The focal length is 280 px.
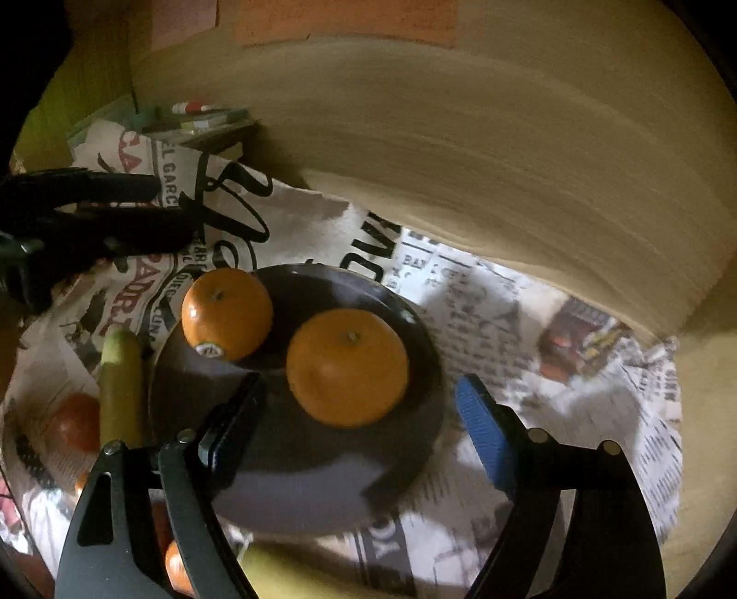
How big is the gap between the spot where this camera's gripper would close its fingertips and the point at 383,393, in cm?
1.2

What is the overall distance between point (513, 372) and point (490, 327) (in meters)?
0.046

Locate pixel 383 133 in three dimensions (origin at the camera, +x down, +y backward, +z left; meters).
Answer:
(-0.139, -0.200, -0.018)

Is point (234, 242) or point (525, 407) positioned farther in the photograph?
point (234, 242)

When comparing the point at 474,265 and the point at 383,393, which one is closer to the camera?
the point at 383,393

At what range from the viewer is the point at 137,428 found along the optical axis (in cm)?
12.7

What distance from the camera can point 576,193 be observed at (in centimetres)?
15.7

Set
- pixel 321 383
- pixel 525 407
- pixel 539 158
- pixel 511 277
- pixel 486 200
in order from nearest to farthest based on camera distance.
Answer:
pixel 321 383, pixel 539 158, pixel 525 407, pixel 486 200, pixel 511 277

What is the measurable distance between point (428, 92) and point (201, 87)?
0.833 ft

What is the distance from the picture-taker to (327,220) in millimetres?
232

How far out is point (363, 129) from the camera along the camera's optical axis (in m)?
0.204

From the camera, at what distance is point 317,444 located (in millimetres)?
152

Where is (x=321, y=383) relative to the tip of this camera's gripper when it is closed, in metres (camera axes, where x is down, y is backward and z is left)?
(0.001, -0.003, 0.020)

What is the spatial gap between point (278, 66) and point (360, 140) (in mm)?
110

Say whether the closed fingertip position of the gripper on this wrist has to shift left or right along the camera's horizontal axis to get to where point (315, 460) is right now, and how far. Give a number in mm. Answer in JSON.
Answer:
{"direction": "left", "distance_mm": 27}

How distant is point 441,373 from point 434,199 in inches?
5.62

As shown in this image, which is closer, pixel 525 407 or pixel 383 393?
pixel 383 393

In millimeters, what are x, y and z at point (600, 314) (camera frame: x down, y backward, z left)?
(9, -204, -231)

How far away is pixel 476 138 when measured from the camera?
0.562 feet

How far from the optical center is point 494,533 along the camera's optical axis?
11.9 centimetres

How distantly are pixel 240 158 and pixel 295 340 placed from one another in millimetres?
226

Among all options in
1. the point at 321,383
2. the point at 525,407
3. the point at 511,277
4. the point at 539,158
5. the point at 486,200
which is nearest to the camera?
the point at 321,383

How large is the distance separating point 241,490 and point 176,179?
22.4 centimetres

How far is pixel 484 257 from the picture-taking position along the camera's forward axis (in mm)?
237

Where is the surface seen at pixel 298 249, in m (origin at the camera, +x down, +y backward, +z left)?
(-0.050, -0.247, 0.056)

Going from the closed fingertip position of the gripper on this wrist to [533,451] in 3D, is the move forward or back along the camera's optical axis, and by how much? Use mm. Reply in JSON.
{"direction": "back", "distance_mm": 66}

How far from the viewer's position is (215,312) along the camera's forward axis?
0.501 ft
